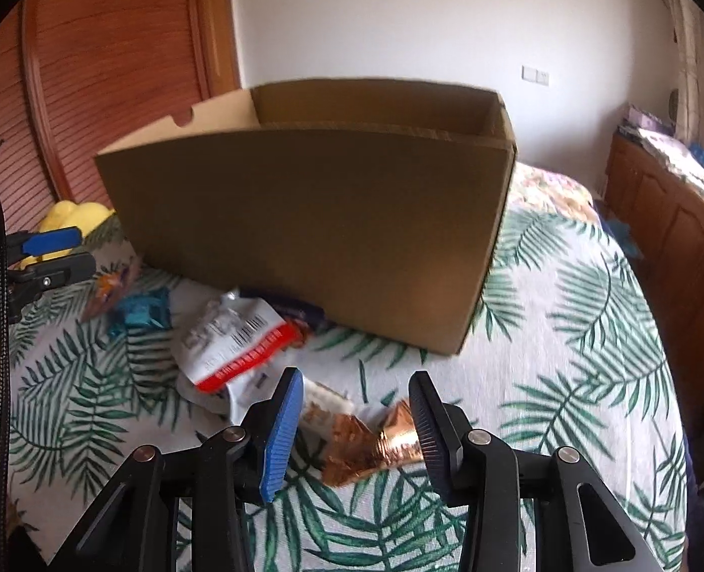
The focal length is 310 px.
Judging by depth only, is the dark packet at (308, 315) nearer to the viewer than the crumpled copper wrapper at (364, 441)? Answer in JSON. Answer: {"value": false}
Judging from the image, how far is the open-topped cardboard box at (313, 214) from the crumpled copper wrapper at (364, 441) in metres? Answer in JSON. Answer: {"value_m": 0.099}
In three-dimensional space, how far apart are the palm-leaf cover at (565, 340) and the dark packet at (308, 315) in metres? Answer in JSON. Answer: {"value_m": 0.166}
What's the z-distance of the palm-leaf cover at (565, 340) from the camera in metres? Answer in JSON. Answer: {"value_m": 0.167}
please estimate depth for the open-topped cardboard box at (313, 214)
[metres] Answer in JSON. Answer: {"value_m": 0.134}
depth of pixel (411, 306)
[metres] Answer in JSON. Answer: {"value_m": 0.152}
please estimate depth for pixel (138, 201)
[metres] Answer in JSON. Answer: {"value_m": 0.184}
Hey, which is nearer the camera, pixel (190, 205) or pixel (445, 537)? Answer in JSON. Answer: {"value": "pixel (445, 537)"}
